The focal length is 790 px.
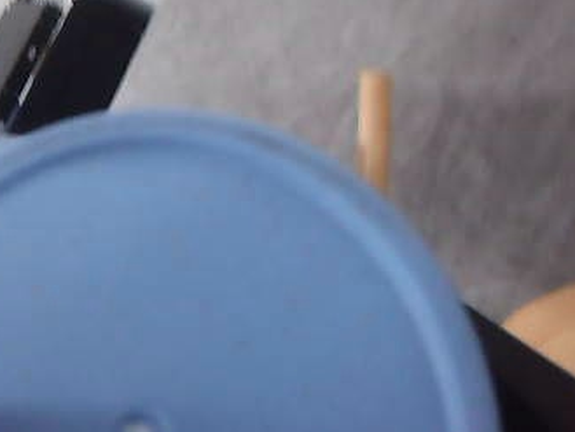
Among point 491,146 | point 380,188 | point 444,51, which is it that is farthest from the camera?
point 444,51

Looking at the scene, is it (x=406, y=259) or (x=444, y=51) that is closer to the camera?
(x=406, y=259)

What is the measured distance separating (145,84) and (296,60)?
0.923 ft

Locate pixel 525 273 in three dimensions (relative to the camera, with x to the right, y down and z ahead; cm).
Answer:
(10.9, 2.6, 38.4)

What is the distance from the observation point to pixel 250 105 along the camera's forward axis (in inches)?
25.54

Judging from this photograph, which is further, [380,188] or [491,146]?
[491,146]

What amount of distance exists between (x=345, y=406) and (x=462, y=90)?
40.4cm

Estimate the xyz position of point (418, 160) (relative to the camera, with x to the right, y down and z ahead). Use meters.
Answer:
(0.076, -0.033, 0.467)

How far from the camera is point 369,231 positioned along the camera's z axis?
0.08 metres

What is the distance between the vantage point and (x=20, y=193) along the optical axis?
0.253 ft

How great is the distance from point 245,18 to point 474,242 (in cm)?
38.4

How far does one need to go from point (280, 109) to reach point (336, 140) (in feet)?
0.28

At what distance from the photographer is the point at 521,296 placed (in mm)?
381

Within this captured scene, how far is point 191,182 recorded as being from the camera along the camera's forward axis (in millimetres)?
79

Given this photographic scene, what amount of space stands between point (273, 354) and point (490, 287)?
334 mm

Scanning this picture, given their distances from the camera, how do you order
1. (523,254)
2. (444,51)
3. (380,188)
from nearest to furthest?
(380,188) < (523,254) < (444,51)

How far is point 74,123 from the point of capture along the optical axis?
0.08 m

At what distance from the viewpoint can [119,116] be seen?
78 millimetres

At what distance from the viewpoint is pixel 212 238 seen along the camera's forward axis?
0.257ft

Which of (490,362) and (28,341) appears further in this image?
(490,362)

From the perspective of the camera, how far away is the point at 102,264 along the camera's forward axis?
0.08 meters

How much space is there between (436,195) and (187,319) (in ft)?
1.25

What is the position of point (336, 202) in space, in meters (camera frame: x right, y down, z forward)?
(0.005, -0.001, 0.079)
